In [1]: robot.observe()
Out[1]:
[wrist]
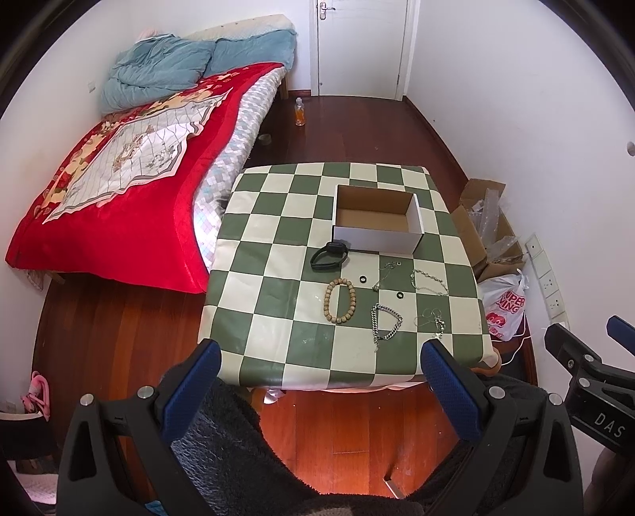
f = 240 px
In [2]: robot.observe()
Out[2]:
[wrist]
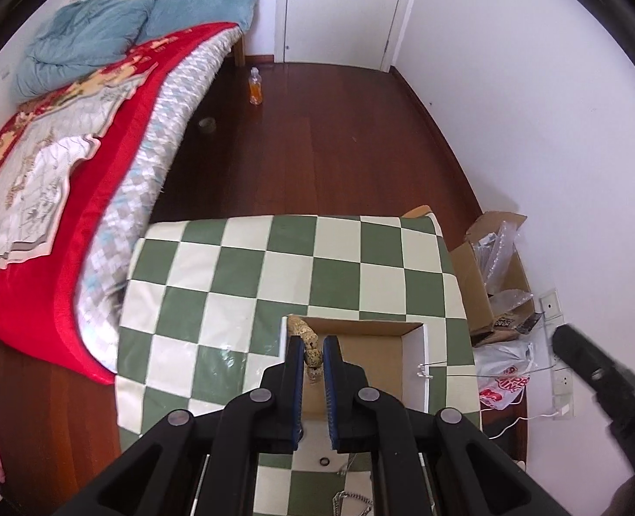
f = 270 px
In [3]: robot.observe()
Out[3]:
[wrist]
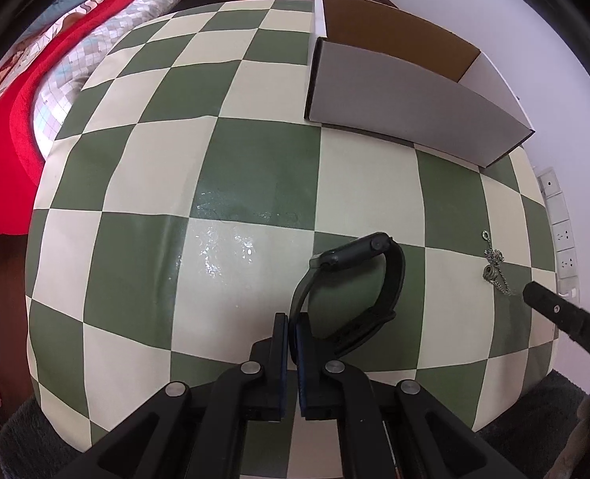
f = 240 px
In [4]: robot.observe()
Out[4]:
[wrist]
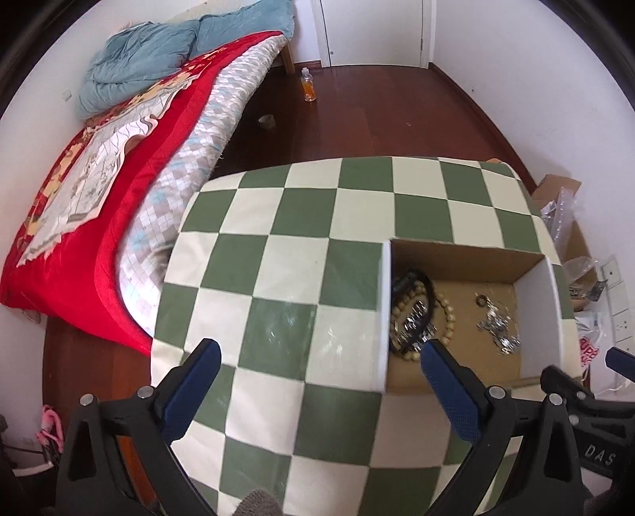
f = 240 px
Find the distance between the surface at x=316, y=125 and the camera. about 1.120 m
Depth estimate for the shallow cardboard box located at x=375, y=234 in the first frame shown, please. about 0.458 m
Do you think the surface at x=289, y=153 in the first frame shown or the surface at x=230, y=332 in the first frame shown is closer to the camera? the surface at x=230, y=332 in the first frame shown
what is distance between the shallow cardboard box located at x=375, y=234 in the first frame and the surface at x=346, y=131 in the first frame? about 1.484 m
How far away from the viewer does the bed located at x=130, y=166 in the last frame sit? about 0.365 m
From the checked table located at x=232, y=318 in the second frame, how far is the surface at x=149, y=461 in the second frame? about 0.332 m
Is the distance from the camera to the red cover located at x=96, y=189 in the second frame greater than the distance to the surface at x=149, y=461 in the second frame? yes
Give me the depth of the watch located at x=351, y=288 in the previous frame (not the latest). about 0.136 m
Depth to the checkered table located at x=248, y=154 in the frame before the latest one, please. about 0.152 m
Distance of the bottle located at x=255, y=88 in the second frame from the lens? about 1.269 m
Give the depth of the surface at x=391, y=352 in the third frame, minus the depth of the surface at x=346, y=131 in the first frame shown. -1.465 m
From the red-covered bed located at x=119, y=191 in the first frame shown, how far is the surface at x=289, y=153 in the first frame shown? about 1.099 m
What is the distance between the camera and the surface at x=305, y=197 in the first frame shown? about 0.593 m
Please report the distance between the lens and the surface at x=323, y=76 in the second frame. about 1.634 m
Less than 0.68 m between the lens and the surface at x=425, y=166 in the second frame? no
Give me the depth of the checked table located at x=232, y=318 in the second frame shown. about 0.366 m
